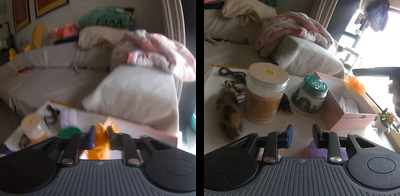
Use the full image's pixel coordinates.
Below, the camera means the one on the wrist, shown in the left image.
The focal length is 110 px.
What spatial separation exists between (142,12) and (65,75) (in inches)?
35.63

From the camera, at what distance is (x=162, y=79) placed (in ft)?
1.075

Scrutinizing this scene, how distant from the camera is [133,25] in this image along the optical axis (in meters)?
0.819

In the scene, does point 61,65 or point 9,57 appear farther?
point 9,57

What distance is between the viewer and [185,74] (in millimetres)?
343

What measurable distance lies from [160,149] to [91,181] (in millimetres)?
56

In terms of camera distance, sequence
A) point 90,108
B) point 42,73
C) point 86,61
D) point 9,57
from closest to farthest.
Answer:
1. point 90,108
2. point 86,61
3. point 42,73
4. point 9,57

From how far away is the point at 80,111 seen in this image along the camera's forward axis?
0.436 meters

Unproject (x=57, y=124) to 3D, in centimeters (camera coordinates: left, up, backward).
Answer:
(15.3, -9.8, -39.7)

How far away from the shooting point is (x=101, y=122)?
379 mm

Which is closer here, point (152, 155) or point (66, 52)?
point (152, 155)

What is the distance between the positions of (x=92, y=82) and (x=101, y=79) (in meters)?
0.070

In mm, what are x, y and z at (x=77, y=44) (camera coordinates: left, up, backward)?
(196, 514, -975)

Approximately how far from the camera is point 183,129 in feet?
2.826

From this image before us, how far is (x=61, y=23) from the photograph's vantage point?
113.0 centimetres

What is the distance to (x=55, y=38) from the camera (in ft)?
3.828

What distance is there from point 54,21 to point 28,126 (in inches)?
57.18
